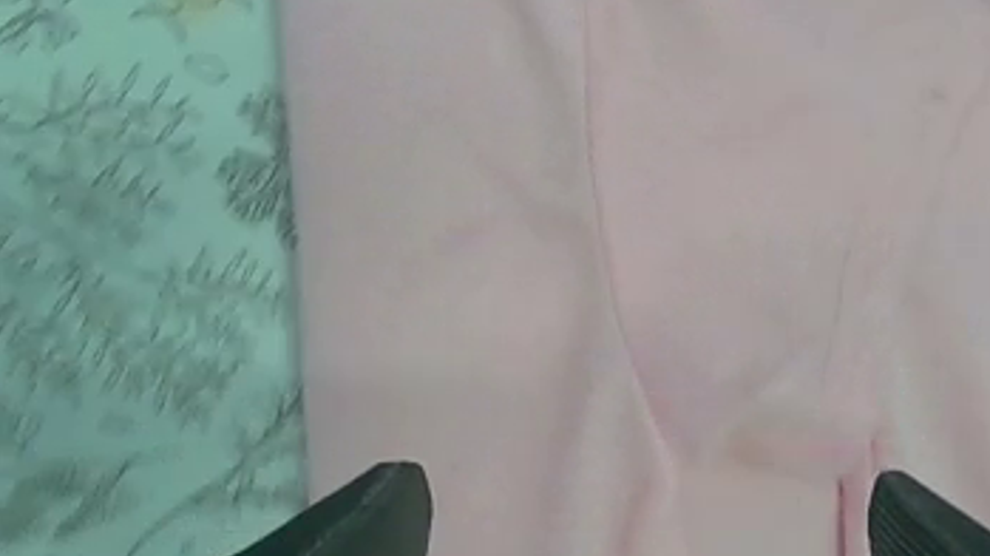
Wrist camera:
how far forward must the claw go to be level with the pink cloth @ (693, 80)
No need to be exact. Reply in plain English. The pink cloth @ (693, 80) is 0.17 meters ahead.
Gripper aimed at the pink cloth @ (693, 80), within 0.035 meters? No
